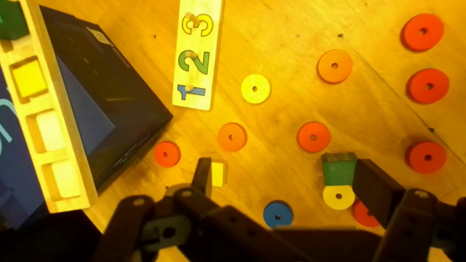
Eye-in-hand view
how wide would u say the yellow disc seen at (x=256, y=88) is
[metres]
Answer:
0.036 meters
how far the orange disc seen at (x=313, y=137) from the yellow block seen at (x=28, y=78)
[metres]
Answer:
0.306 meters
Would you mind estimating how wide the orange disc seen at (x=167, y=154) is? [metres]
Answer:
0.038 meters
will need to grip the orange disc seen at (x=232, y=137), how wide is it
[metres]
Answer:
0.037 meters
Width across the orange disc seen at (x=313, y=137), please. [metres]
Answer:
0.036 meters
